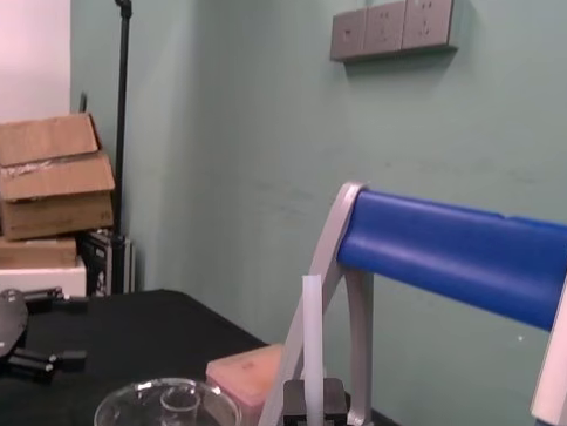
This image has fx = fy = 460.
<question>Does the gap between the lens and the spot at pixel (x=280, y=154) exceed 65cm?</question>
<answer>Yes</answer>
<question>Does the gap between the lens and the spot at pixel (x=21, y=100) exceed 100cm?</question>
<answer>Yes</answer>
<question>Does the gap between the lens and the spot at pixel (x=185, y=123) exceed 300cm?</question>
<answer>No</answer>
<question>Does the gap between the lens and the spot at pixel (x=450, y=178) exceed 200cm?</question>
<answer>No</answer>
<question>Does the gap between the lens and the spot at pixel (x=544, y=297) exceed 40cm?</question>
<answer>No</answer>
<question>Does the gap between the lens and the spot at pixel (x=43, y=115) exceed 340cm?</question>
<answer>No</answer>
